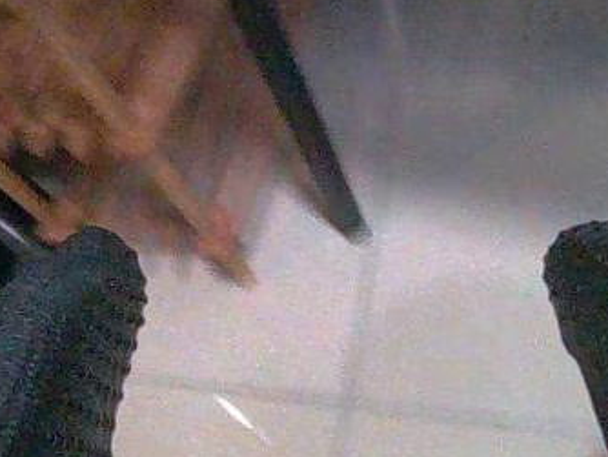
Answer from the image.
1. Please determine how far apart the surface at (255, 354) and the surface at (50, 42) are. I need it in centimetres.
My estimate is 38.1 cm.
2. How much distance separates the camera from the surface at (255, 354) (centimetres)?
Looks like 75.5 cm.
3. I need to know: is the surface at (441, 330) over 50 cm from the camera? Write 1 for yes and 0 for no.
1
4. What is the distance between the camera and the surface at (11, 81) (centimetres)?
About 66.3 cm from the camera.
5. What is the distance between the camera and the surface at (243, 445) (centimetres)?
Its depth is about 71.3 cm.
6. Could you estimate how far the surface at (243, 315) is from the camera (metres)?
0.779 m from the camera.
